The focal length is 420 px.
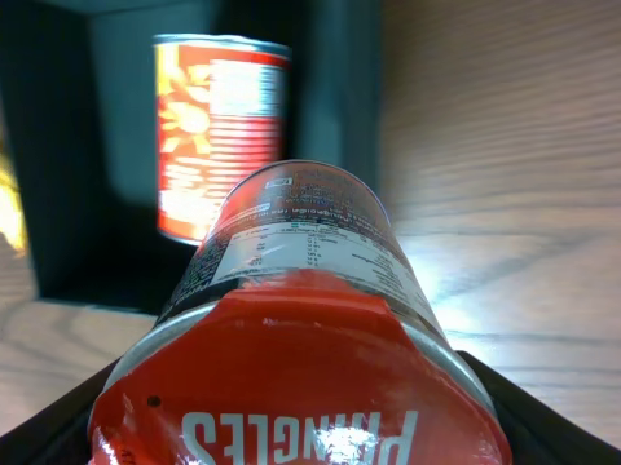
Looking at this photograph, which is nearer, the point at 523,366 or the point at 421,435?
the point at 421,435

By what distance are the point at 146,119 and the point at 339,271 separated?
0.834 ft

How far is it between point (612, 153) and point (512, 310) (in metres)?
0.098

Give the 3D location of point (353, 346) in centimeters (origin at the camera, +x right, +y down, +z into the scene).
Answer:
(0.6, 1.7, 6.2)

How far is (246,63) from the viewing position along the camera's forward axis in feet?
0.618

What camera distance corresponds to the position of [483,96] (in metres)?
0.225

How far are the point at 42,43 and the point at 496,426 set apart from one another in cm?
29.1

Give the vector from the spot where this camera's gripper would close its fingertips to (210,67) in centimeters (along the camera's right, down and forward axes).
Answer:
(-4.0, -10.9, 9.2)

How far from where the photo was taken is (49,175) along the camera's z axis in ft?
0.828

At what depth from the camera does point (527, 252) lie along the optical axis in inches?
9.44

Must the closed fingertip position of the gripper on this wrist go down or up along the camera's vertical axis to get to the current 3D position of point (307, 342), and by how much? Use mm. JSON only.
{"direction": "up", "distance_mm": 18}

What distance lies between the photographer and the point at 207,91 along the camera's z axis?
0.190 metres

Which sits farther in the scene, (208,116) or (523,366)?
(523,366)

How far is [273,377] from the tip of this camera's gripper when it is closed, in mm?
35

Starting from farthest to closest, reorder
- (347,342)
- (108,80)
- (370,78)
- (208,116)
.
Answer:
1. (108,80)
2. (370,78)
3. (208,116)
4. (347,342)

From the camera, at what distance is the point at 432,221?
250 millimetres

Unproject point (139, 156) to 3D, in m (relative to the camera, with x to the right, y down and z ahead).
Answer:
(-0.122, -0.054, 0.292)

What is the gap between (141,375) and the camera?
62 millimetres

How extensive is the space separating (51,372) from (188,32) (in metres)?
0.336

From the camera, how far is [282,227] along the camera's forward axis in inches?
3.58

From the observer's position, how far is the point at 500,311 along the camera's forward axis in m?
0.253

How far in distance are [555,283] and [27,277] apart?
0.408 m

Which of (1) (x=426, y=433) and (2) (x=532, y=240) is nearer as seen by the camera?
(1) (x=426, y=433)

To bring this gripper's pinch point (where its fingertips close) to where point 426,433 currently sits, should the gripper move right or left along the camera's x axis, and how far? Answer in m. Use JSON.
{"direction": "right", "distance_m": 0.023}

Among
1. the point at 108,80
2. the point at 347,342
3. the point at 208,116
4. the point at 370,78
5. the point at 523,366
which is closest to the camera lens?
the point at 347,342

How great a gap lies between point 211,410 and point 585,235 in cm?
23.3

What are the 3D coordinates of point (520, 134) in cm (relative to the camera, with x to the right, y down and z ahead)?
(11.0, -5.1, 22.5)
